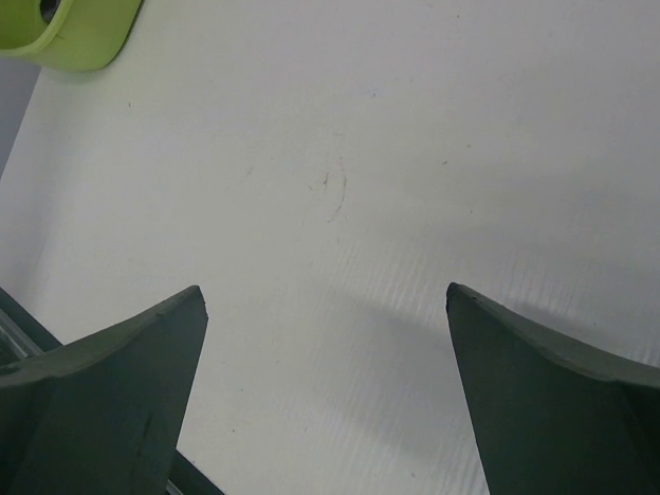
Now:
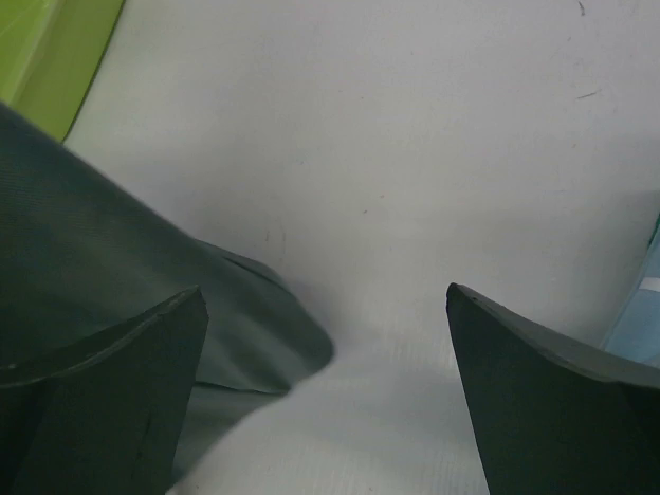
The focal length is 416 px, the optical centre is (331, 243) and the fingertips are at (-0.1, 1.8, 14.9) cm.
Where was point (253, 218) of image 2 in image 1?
[312, 156]
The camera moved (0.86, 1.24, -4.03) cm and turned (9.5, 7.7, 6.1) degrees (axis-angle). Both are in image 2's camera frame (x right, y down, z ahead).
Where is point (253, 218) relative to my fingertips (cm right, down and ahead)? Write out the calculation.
In image 1: (312, 156)
Lens distortion: small
Corrected for the turn = (312, 156) rotated by (-9.5, -7.7, -6.1) degrees = (251, 231)
Disparity in y = 231 - 218 = 13 px
Pixels from centre = 231 - 243 = -12 px
Depth = (focal length * move down - pixels from centre * move ahead) / disparity = (416 * 1.24 - (-12) * (-4.03)) / 13 = (515.84 - 48.36) / 13 = 467.48 / 13 = 36.0 cm
Right of the camera = (x - centre x) * depth / focal length = (253 - 331) * 36.0 / 416 = -6.8 cm
Down from the camera = (y - centre y) * depth / focal length = (218 - 243) * 36.0 / 416 = -2.2 cm
From the fingertips = (right, down, depth) - fingertips = (-6.8, -2.2, 36.0) - (-0.1, 1.8, 14.9) = (-6.7, -4.0, 21.1) cm
Would the fingertips close on that exact spot? no
